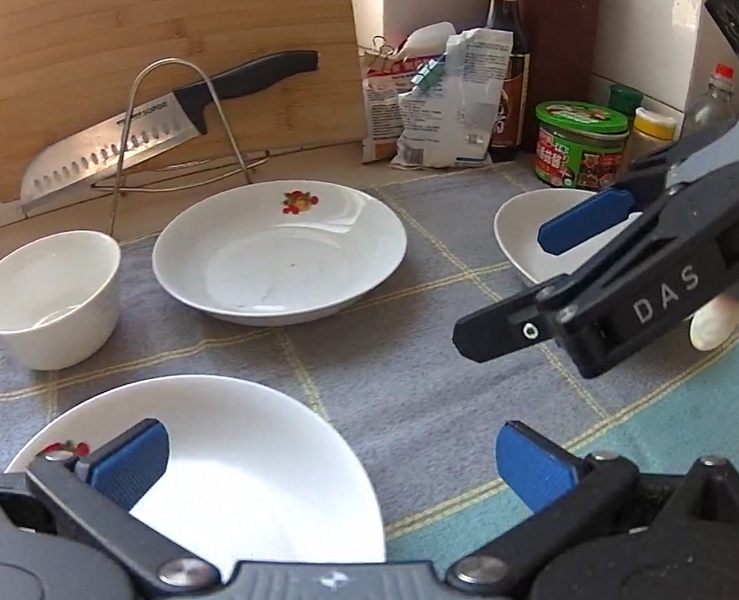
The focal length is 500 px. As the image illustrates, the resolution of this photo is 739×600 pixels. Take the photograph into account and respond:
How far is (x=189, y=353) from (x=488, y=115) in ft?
1.254

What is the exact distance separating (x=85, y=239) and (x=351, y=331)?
198 mm

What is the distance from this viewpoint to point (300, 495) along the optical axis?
0.214 meters

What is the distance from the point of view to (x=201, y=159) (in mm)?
419

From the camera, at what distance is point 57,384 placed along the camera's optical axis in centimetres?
27.3

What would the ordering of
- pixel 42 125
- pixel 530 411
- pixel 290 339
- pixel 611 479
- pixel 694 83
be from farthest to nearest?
pixel 694 83 > pixel 42 125 > pixel 290 339 > pixel 530 411 > pixel 611 479

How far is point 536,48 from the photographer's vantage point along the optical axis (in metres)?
0.497

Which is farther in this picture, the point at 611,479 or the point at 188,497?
the point at 188,497

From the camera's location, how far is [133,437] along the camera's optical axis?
0.366 feet

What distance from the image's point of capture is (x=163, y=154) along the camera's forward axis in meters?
0.404

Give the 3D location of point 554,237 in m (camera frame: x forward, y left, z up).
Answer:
(0.250, -0.097, 0.033)

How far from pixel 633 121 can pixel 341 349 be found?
41.1cm

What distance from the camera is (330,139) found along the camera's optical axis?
17.74 inches

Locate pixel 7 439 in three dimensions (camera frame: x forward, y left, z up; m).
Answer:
(0.234, 0.213, -0.083)

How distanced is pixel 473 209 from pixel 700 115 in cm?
27.4

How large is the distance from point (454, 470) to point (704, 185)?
6.95 inches

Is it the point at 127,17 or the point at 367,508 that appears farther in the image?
the point at 127,17

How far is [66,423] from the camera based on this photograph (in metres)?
0.214

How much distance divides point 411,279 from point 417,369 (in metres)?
0.090

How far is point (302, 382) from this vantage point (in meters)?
0.287

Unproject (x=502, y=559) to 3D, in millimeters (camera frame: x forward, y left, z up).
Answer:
(64, -20, -37)

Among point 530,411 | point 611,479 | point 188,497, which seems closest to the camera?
point 611,479

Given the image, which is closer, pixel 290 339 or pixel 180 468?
pixel 180 468
